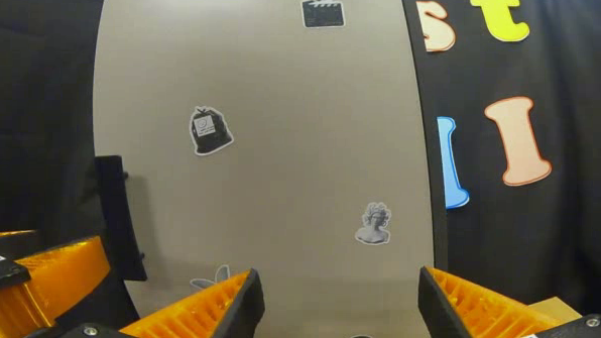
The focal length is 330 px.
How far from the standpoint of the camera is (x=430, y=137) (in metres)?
0.330

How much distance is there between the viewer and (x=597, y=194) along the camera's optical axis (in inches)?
26.28

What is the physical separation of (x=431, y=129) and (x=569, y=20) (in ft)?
3.424

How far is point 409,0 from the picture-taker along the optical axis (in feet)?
1.054

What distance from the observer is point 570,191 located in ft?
2.447

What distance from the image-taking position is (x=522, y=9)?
2.823ft

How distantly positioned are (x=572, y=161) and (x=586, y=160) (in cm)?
5.1

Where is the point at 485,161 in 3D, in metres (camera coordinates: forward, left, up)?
(0.835, -0.538, 0.011)

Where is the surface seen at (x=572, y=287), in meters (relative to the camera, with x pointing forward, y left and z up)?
(0.707, -0.854, -0.484)

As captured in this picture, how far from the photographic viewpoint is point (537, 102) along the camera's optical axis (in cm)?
80.9

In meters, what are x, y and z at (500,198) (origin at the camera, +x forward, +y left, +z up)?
(0.811, -0.577, -0.114)

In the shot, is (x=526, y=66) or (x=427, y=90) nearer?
(x=427, y=90)

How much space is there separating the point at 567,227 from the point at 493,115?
48.4cm

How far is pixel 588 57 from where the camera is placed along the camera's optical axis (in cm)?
67.5

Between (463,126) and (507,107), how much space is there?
0.175 m

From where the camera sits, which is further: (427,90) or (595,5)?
(595,5)

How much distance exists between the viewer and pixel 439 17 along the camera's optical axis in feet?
3.067

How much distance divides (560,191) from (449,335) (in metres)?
0.986

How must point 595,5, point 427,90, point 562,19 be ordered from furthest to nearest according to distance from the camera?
1. point 562,19
2. point 595,5
3. point 427,90

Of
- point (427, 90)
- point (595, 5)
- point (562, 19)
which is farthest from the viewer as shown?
point (562, 19)

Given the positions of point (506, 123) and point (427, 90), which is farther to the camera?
point (506, 123)

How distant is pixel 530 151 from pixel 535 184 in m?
0.115

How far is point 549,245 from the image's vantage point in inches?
29.58
